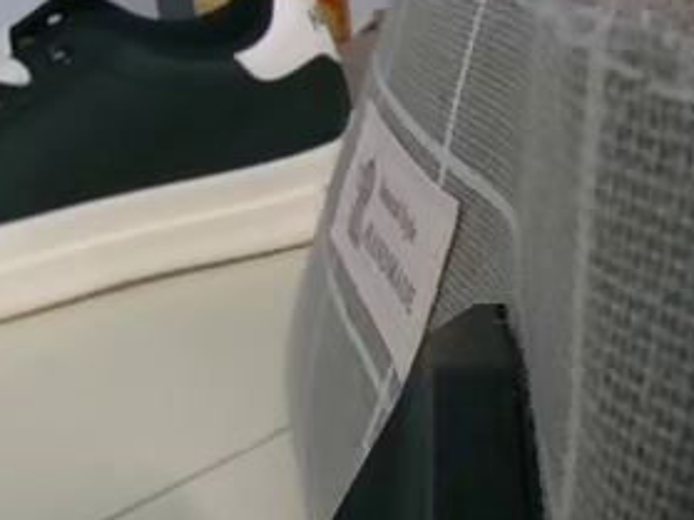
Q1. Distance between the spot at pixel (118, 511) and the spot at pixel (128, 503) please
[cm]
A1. My estimate is 0.3 cm.

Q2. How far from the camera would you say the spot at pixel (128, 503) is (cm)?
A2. Estimated at 27.1 cm.

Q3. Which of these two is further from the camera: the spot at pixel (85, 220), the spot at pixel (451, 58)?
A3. Probably the spot at pixel (85, 220).

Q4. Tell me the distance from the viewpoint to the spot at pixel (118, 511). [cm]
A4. It's 26.9 cm away.

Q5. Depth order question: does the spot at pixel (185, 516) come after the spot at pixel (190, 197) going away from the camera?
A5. no

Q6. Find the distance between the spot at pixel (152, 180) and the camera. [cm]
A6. The spot at pixel (152, 180) sits about 39.4 cm away.

